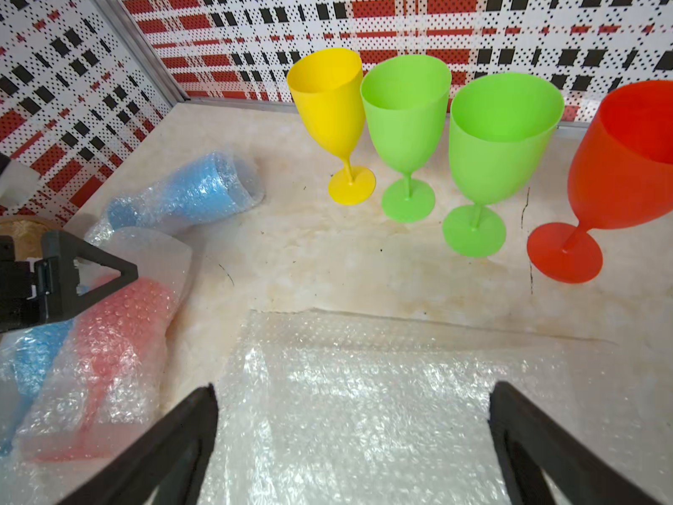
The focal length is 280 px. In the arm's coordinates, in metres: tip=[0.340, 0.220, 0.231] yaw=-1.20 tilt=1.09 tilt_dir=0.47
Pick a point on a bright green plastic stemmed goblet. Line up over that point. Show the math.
Bright green plastic stemmed goblet: at (507, 107)
Spot straight below the gripper: (390, 446)
Gap right in the image ≈ 0.132 m
Gap up in the image ≈ 0.233 m
Image right, in the arm's axes = (cos(yaw), sin(yaw)) = (cos(-1.20), sin(-1.20)) = (0.362, -0.932)
Image up, in the arm's axes = (-sin(yaw), cos(yaw)) = (0.932, 0.362)
Move = gap right * image right + gap up * image up = 0.132 * (0.362, -0.932) + 0.233 * (0.932, 0.362) = (0.265, -0.039) m
New position = tip + move = (0.340, 0.220) + (0.265, -0.039) = (0.605, 0.181) m
Length of the move = sqrt(0.265^2 + (-0.039)^2) = 0.268 m
Lined up before moving (within 0.02 m)? 0.268 >= 0.02, so no
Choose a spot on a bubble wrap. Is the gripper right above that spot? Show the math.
Bubble wrap: at (215, 188)
Spot straight below the gripper: (390, 446)
Gap right in the image ≈ -0.215 m
Gap up in the image ≈ 0.276 m
Image right, in the arm's axes = (cos(yaw), sin(yaw)) = (cos(-1.20), sin(-1.20)) = (0.362, -0.932)
Image up, in the arm's axes = (-sin(yaw), cos(yaw)) = (0.932, 0.362)
Move = gap right * image right + gap up * image up = -0.215 * (0.362, -0.932) + 0.276 * (0.932, 0.362) = (0.179, 0.300) m
New position = tip + move = (0.340, 0.220) + (0.179, 0.300) = (0.519, 0.520) m
Length of the move = sqrt(0.179^2 + 0.300^2) = 0.349 m
Lined up (within 0.02 m)? 0.349 >= 0.02, so no
